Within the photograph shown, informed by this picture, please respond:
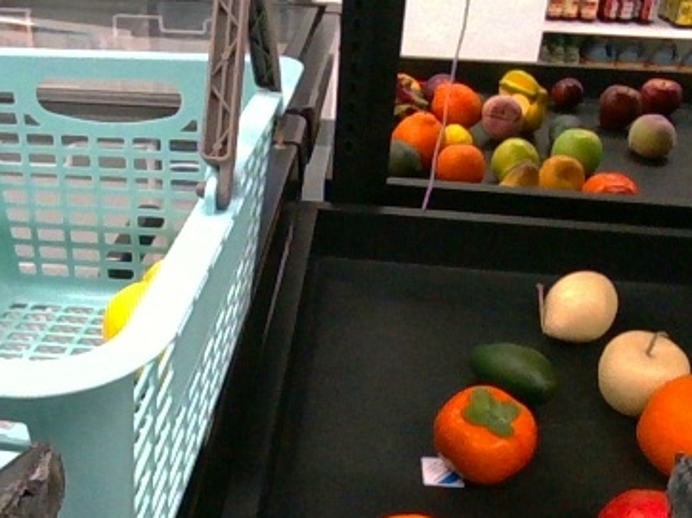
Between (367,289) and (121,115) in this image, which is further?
(367,289)

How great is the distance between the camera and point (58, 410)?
220 millimetres

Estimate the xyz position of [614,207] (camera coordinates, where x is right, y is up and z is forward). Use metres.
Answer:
(0.361, 0.068, 1.059)

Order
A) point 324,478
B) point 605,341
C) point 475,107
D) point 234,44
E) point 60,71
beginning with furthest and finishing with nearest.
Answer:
point 475,107
point 605,341
point 324,478
point 60,71
point 234,44

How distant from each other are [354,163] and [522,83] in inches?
30.55

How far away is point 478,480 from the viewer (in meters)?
0.65

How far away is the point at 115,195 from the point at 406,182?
56.4 centimetres

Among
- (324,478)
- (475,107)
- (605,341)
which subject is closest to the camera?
(324,478)

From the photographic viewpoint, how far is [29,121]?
1.783ft

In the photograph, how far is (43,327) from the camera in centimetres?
54.9

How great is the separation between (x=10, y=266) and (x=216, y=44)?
362mm

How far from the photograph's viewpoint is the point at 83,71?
52.9 cm

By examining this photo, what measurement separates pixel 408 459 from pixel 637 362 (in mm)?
248

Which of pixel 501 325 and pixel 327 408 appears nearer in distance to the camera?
pixel 327 408

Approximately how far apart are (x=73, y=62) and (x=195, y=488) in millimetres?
305

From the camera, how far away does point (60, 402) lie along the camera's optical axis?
0.20 m

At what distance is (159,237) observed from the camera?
57.0 centimetres

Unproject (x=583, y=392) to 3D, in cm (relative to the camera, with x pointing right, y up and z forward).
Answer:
(24.2, -13.8, 78.7)

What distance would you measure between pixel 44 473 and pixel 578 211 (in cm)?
103.8

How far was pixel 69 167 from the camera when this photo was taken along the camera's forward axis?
0.55m

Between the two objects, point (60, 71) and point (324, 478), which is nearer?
point (60, 71)

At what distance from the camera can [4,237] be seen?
57.7 cm

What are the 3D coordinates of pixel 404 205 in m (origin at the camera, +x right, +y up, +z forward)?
(0.078, 0.071, 1.055)
